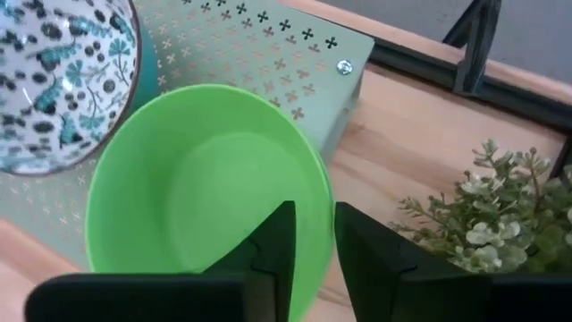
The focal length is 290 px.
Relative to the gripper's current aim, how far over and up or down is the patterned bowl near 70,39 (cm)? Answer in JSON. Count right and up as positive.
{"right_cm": -14.9, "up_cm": 6.5}

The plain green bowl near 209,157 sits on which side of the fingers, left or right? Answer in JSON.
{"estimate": "left"}

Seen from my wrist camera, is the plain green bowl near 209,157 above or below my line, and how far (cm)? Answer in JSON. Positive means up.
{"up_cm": 0.4}

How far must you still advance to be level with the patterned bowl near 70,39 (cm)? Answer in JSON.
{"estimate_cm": 10.2}

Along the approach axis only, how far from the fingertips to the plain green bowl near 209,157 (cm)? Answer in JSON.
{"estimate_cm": 5.1}

